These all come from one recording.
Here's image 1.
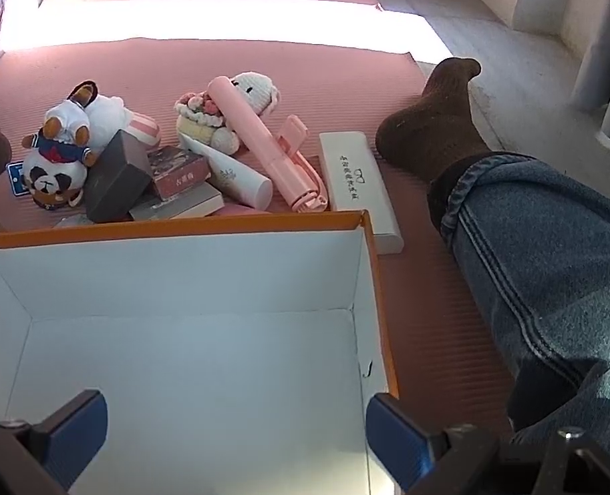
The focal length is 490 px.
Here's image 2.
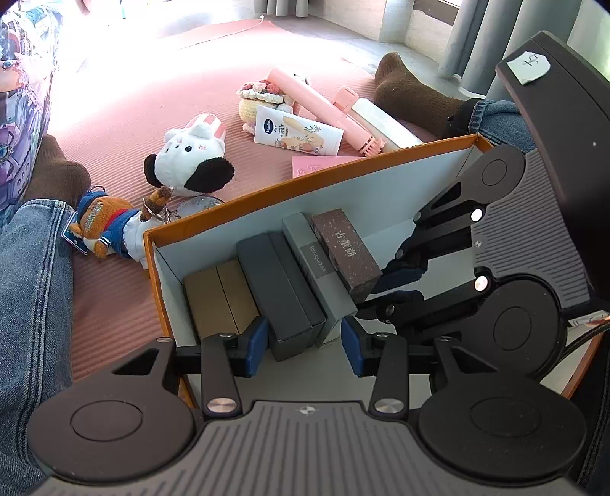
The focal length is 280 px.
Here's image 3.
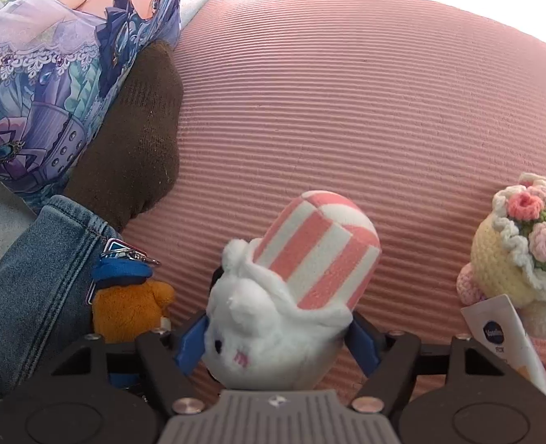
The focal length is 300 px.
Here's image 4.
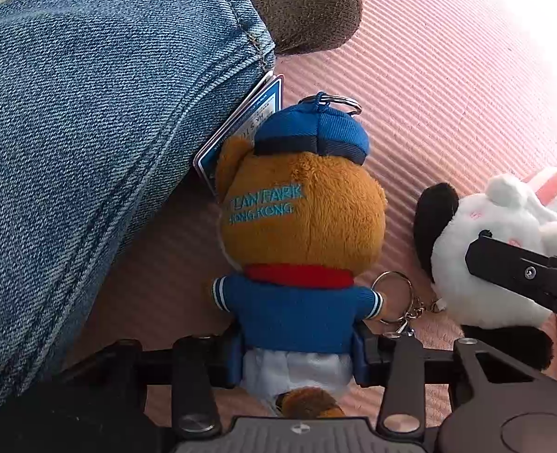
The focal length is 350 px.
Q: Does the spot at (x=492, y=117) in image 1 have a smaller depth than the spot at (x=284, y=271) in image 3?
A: no
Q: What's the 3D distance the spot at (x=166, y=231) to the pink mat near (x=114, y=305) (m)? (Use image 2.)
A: 0.126 meters
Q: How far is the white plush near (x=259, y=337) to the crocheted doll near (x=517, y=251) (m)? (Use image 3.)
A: 0.112 meters
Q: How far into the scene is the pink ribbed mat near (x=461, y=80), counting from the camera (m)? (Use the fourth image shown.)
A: 0.200 meters
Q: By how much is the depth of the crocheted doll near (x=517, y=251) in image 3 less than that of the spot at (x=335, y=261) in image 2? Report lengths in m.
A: 0.059 meters
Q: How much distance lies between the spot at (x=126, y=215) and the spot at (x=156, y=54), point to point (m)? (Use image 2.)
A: 0.470 meters
